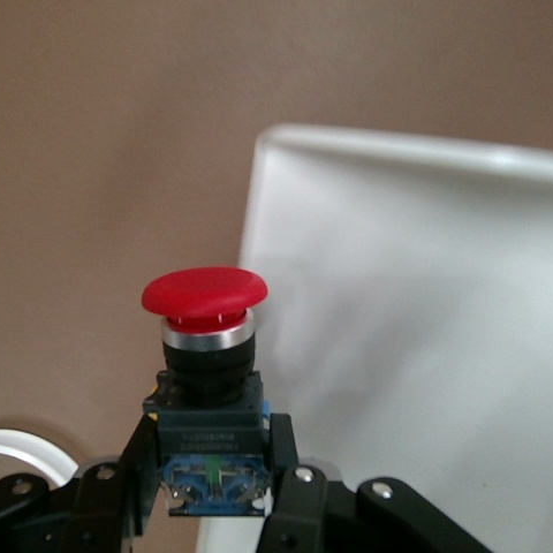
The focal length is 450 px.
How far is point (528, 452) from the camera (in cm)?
25.5
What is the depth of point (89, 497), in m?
0.108
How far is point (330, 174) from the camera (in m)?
0.269
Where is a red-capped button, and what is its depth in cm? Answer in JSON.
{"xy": [203, 298], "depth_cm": 12.9}
